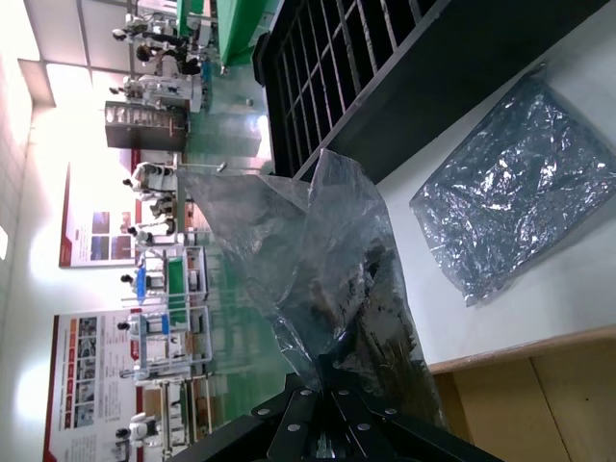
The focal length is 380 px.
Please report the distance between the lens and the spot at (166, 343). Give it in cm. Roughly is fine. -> 578cm
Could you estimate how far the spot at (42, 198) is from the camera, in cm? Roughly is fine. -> 635cm
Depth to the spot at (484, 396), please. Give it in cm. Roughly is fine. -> 45cm
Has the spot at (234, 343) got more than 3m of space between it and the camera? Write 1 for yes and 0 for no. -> 1
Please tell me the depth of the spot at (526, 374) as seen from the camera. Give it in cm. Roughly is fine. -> 40cm
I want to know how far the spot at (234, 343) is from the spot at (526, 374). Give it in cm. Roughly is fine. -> 453cm
